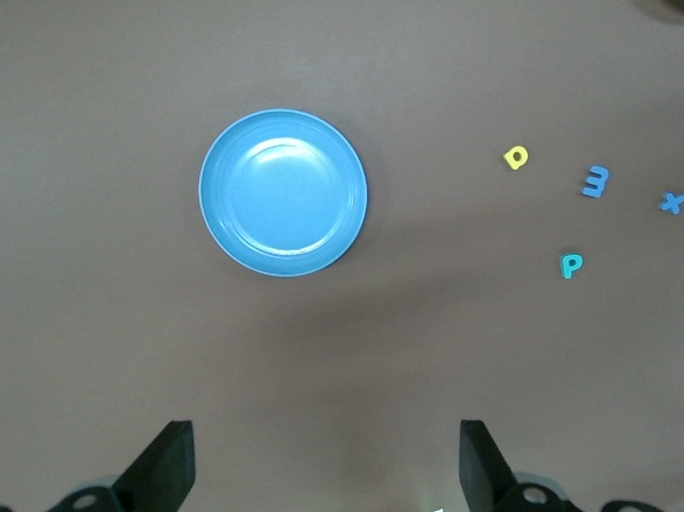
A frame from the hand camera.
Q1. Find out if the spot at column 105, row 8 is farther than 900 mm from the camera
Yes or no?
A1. no

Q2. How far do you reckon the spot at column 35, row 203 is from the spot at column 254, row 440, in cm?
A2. Close to 41.9 cm.

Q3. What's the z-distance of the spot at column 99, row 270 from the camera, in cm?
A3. That's 58.1 cm.

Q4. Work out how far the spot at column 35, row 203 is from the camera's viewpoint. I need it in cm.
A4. Somewhere near 56.2 cm.

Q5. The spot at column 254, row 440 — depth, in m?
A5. The camera is 0.636 m from the spot at column 254, row 440.

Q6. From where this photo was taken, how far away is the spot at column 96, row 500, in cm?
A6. Estimated at 10.4 cm.

